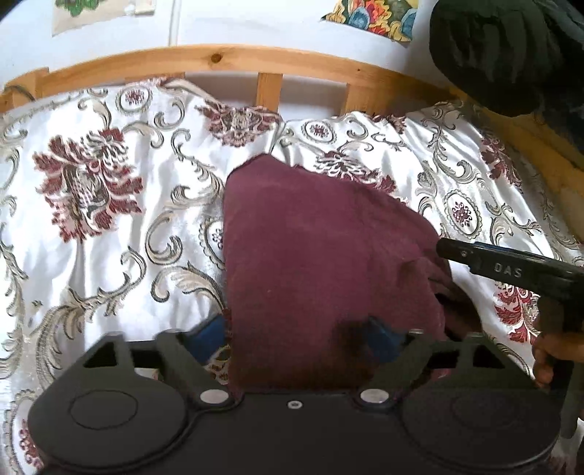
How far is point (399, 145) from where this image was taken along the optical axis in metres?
0.417

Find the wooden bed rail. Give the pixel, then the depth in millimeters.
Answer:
[219, 59], 393 millimeters

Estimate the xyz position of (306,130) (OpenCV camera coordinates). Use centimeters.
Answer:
(2.0, -21.6, 45.3)

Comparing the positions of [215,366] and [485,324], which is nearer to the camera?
[215,366]

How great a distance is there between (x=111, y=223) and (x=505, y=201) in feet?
1.924

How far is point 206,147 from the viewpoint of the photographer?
15.25 inches

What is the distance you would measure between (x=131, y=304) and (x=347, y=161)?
335 millimetres

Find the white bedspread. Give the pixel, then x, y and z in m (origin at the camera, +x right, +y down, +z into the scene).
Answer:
[110,256], at (-0.184, 0.005, 0.226)

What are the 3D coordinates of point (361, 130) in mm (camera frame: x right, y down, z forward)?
(124, -225, 463)

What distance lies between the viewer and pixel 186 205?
0.960ft

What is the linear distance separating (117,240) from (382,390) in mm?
277

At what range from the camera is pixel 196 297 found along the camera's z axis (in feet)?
0.738

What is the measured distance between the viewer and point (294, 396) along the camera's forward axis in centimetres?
6.0

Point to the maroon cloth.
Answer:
[314, 256]

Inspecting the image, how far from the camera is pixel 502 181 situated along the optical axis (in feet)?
1.214

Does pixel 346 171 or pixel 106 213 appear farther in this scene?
pixel 346 171

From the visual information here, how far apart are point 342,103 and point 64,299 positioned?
58.7 cm

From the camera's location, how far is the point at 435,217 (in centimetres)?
35.7

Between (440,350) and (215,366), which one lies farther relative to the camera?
(215,366)

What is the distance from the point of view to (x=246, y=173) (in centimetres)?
29.4
